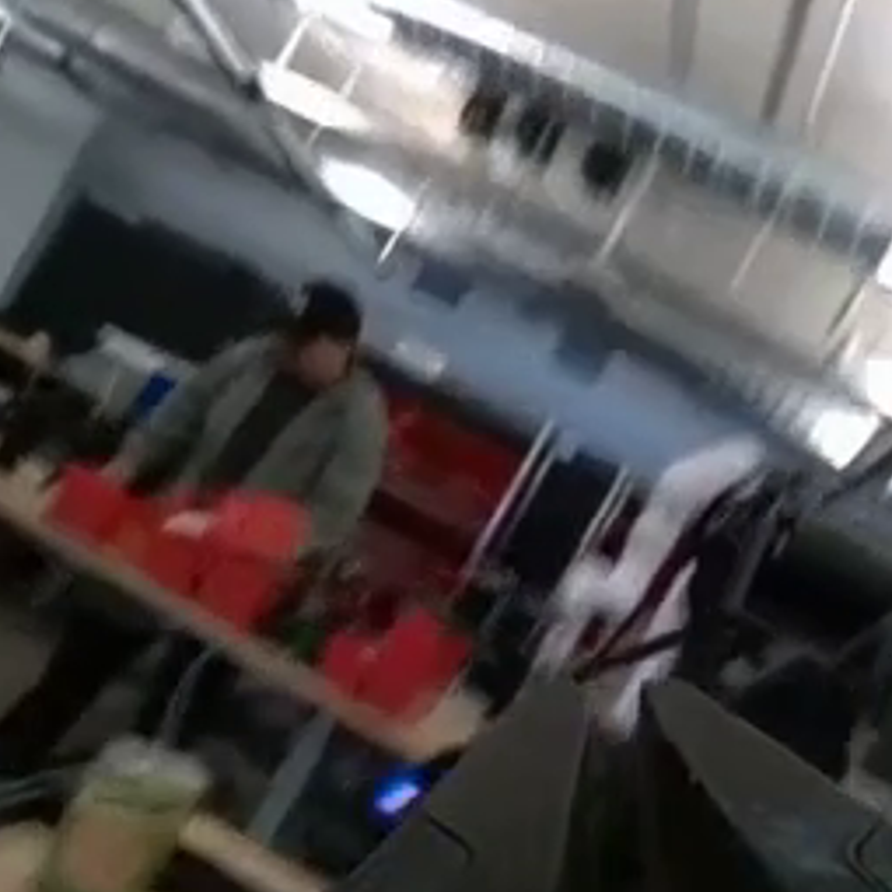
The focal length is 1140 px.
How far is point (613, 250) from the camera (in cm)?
483.3
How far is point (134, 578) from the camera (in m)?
2.362
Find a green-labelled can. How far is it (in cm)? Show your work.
Position in the image: (138, 799)
Opposite edges: (68, 806), (168, 856)
Apparent size = sqrt((168 - 68)^2 + (856 - 806)^2) = 112 px
Physical size ≈ 6.8 cm
Depth = focal length * physical size / apparent size = 1140 * 6.8 / 112 = 69.2 cm
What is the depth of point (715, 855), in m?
0.080
